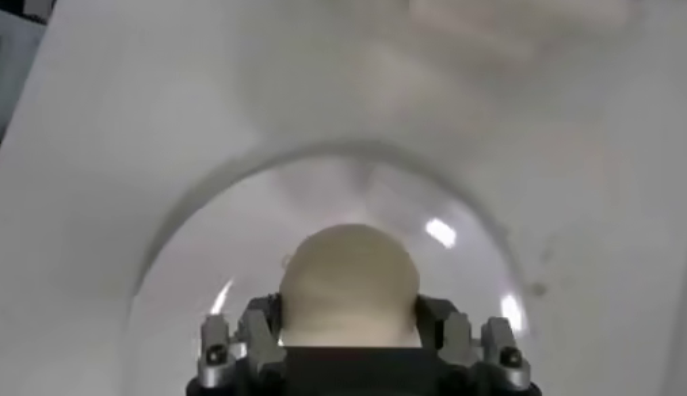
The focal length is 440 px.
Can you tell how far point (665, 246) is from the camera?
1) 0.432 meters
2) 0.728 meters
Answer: 1) 0.432 meters
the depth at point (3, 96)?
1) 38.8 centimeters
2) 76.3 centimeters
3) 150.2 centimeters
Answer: 2) 76.3 centimeters
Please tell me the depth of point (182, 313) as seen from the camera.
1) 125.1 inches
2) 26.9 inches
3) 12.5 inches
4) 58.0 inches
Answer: 3) 12.5 inches
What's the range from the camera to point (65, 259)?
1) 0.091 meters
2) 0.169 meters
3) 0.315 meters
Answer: 3) 0.315 meters
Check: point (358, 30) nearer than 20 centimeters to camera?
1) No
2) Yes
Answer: 1) No
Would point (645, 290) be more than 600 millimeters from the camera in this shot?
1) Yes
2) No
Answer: 2) No
